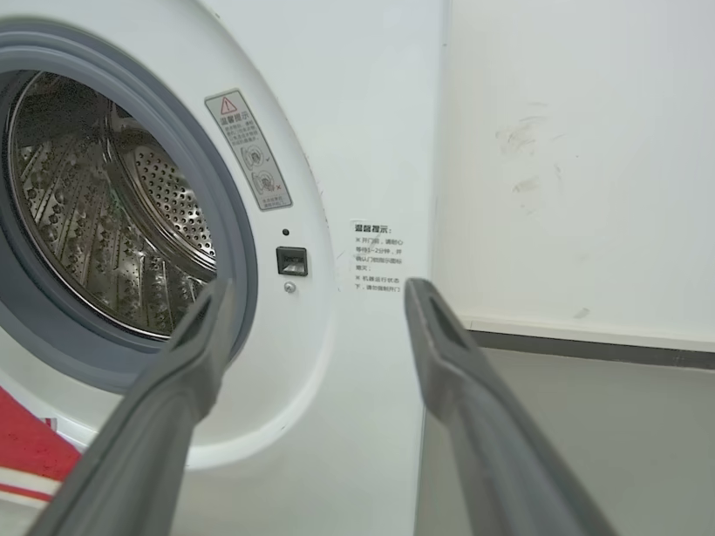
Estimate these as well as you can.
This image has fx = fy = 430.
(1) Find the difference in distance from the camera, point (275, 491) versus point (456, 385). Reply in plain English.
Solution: Around 0.331 m deeper.
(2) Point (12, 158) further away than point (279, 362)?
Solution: yes
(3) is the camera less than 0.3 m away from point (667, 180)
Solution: no
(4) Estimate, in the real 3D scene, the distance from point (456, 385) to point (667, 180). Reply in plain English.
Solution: Looks like 0.882 m.
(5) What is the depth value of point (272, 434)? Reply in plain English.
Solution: 0.381 m, roughly.
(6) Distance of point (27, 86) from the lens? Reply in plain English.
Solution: Estimated at 0.381 m.
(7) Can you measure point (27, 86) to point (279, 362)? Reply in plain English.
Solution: Looks like 0.362 m.
